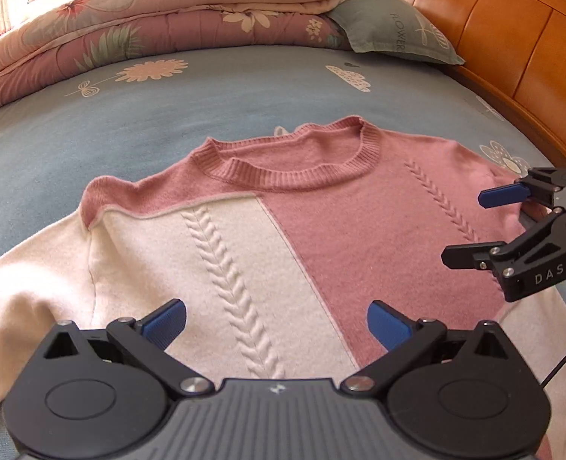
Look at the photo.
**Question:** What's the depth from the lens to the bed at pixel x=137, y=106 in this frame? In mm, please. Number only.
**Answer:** 341

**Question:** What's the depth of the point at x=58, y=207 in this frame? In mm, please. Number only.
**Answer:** 207

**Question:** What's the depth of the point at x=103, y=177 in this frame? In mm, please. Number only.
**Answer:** 197

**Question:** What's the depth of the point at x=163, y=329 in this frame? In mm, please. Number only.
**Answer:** 111

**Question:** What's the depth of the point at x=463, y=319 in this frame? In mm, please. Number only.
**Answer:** 182

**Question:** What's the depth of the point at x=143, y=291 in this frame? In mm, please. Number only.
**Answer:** 172

